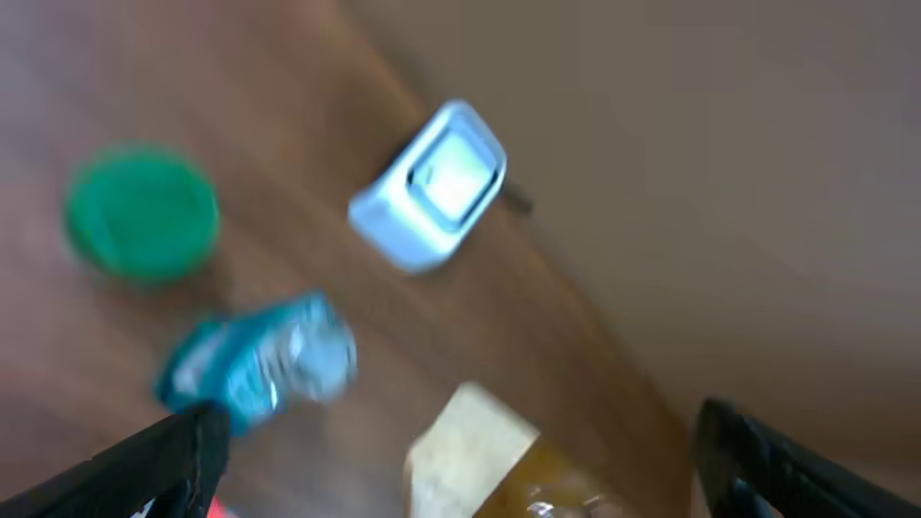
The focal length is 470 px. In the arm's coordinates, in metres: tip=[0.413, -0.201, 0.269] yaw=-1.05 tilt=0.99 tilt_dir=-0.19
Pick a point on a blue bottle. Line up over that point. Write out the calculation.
Blue bottle: at (261, 361)
Where the gripper would land: (139, 385)
Error right in the image ≈ 0.017 m
Error up in the image ≈ 0.015 m
Image right, in the arm's axes = (cos(yaw), sin(yaw)) = (cos(-1.05), sin(-1.05)) = (0.498, -0.867)
Image up, in the arm's axes = (-sin(yaw), cos(yaw)) = (0.867, 0.498)
Move = error right · image right + error up · image up = 0.017 · (0.498, -0.867) + 0.015 · (0.867, 0.498) = (0.021, -0.007) m
Goal = tip + move = (0.413, -0.201) + (0.021, -0.007) = (0.434, -0.208) m
Length of the move = √(0.021² + (-0.007)²) = 0.022 m
Lined up before the move (within 0.02 m)? 0.022 ≥ 0.02, so no
